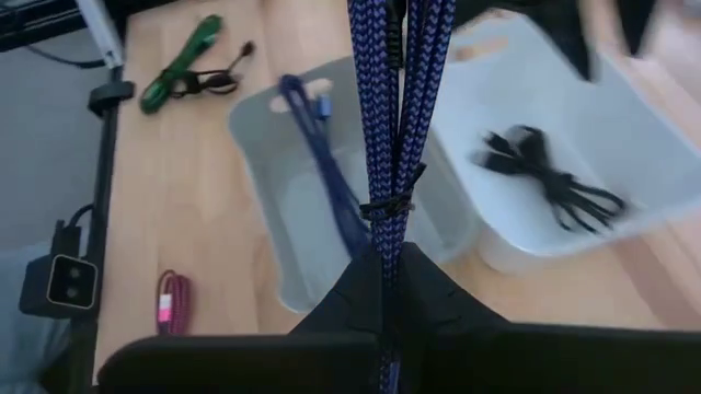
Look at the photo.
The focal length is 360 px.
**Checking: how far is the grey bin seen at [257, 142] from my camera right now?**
About 33.4 cm.

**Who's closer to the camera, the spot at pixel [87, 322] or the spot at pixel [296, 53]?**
The spot at pixel [87, 322].

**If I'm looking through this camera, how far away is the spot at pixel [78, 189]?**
About 39.2 cm.

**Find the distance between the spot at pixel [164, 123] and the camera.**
About 41.9 cm.

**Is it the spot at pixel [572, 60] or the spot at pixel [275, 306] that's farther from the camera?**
The spot at pixel [275, 306].

